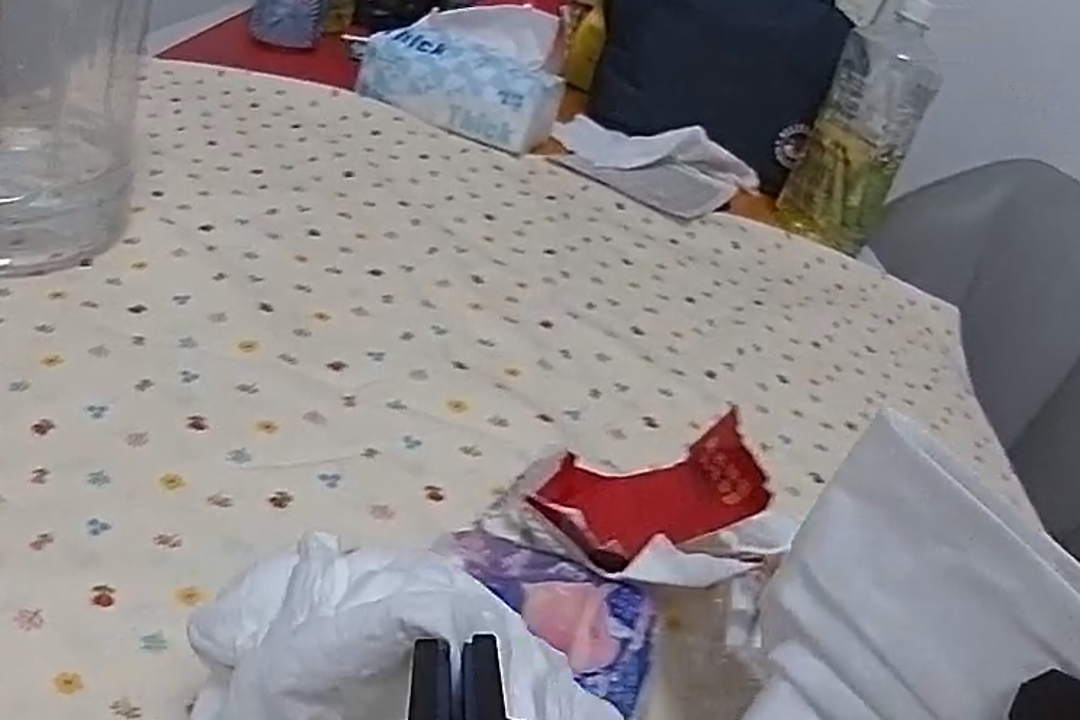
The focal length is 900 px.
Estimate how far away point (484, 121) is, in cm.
61.7
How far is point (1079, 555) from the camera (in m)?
0.635
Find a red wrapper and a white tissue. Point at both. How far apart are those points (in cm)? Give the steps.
Red wrapper: pixel (716, 488), depth ~ 32.3 cm
White tissue: pixel (909, 607), depth ~ 19.5 cm
Gap across the image ~ 2.6 cm
Depth gap = 32.3 - 19.5 = 12.8 cm
Straight-line distance = sqrt(gap across the image**2 + depth gap**2) = sqrt(2.6**2 + 12.8**2) = 13.1 cm
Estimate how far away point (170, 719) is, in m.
0.222
